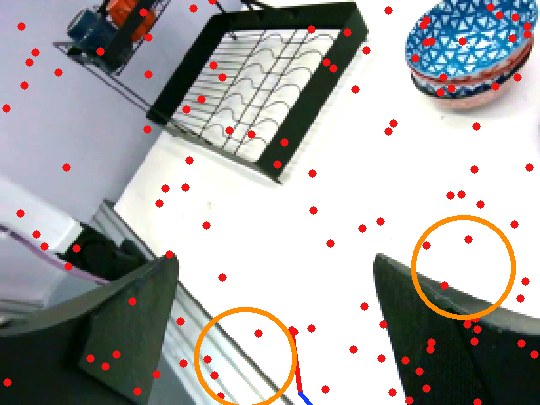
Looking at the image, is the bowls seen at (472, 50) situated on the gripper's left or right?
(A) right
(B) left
A
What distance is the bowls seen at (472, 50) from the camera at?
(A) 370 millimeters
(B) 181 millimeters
A
